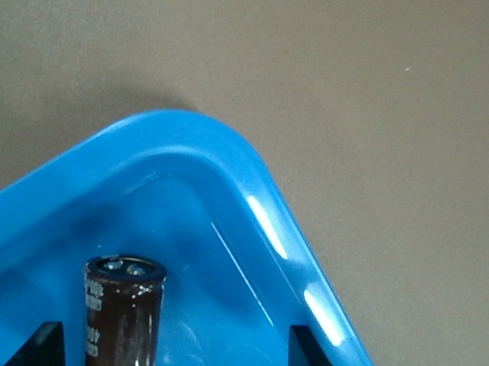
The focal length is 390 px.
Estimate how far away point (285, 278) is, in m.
0.132
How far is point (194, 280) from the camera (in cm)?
15.9
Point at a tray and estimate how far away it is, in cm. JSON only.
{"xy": [165, 186], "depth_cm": 15.1}
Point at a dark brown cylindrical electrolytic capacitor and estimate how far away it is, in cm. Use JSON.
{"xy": [124, 284], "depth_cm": 12.4}
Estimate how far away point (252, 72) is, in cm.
15.0
